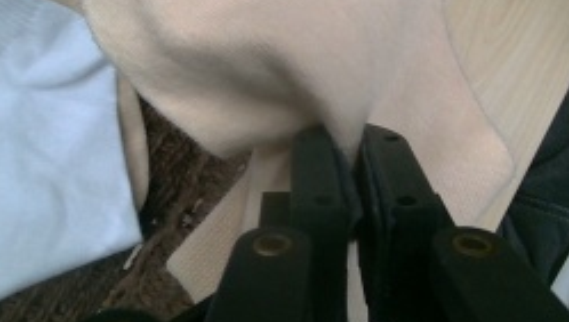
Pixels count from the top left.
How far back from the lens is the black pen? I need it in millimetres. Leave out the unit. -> no black pen visible
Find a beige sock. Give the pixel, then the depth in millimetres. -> (270, 46), 99mm
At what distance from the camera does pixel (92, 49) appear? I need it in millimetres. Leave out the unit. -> 234
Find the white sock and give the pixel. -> (7, 122)
